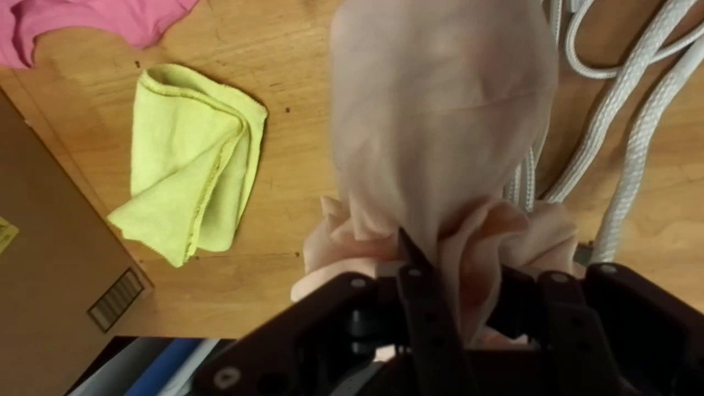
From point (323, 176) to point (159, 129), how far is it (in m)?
0.152

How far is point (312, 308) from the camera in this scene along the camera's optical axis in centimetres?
10.7

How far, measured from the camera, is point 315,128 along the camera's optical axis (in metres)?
0.366

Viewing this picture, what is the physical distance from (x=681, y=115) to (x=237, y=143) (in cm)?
35.2

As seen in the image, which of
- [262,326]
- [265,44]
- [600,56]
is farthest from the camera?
[265,44]

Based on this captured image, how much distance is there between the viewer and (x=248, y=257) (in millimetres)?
476

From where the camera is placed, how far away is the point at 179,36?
346 mm

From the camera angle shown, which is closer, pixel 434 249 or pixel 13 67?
pixel 434 249

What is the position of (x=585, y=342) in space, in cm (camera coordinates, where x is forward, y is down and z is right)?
(8.6, 3.0, 4.9)

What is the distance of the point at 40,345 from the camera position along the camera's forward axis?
40.7 centimetres

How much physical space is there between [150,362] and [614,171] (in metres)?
1.342

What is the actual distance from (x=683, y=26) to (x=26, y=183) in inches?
23.16

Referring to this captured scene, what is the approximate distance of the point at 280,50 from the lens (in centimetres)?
33.4

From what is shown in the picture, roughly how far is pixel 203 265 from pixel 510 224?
17.24 inches

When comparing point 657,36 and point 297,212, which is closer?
point 657,36

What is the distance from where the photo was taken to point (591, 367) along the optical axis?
7.9 cm

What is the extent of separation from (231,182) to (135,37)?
0.146m

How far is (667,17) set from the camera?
0.260 meters

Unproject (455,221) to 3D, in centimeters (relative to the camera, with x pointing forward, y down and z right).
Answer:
(14.9, 0.8, 3.8)

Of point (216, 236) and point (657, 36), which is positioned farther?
point (216, 236)

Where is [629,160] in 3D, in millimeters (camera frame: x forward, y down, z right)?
(319, -32, 217)

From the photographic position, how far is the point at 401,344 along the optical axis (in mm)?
111

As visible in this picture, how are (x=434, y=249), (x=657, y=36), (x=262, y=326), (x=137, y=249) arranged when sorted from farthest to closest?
(x=137, y=249), (x=657, y=36), (x=434, y=249), (x=262, y=326)
